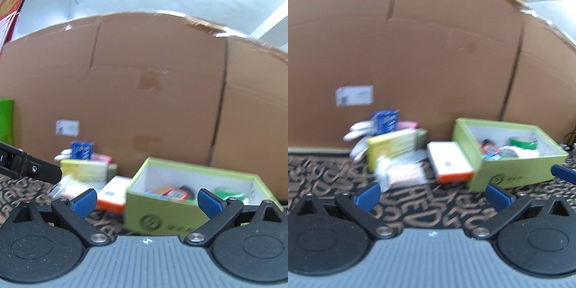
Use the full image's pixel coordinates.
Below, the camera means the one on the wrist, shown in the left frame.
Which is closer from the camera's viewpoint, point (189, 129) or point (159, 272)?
point (159, 272)

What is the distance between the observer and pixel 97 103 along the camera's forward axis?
411 mm

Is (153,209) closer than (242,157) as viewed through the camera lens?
Yes

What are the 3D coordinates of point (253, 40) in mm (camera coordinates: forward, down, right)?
(303, -283, 291)

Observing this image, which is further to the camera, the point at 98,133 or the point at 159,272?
the point at 98,133

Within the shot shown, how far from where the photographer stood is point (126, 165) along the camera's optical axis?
434mm

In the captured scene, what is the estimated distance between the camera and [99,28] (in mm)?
363

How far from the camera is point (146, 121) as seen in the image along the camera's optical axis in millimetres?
402

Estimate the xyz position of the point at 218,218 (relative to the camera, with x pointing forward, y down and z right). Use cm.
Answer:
(6.6, 3.4, 3.5)

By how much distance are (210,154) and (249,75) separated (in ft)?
0.765

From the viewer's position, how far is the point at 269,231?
0.045m

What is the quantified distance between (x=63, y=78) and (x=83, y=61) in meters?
0.079

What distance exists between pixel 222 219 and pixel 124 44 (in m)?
0.428

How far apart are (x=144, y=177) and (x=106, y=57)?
1.038ft

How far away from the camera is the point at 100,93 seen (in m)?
0.404

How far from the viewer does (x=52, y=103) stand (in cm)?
43.4

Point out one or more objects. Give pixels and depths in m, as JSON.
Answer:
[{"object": "open light-green box", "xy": [165, 219], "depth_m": 0.242}, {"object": "blue pack", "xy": [82, 151], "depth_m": 0.406}, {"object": "yellow-green box", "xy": [87, 170], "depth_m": 0.396}, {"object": "large cardboard wall", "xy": [149, 88], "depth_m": 0.383}]

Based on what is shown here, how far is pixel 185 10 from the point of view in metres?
1.196
